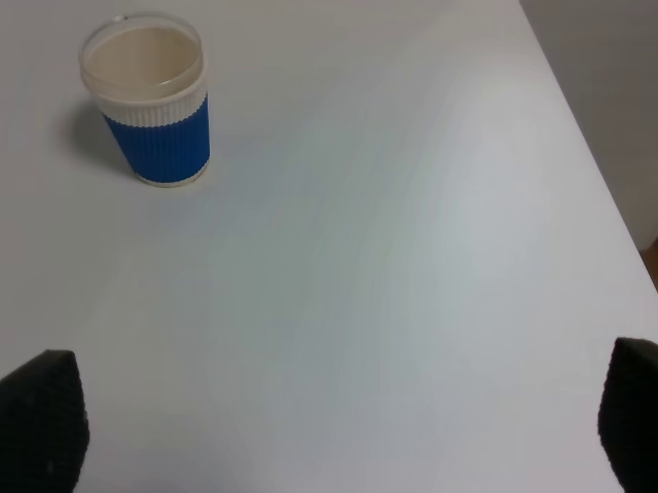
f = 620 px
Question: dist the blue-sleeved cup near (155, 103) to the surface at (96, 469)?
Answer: 21.8 centimeters

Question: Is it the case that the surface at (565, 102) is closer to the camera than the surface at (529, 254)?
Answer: No

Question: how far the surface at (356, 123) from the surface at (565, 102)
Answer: 18.6 centimeters

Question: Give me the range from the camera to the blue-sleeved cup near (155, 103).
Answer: 38.8 centimeters

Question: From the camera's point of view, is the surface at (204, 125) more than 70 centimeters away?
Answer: No

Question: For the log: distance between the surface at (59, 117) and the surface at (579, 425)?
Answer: 44.0 centimeters

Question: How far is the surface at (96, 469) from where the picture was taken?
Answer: 34.4 centimeters

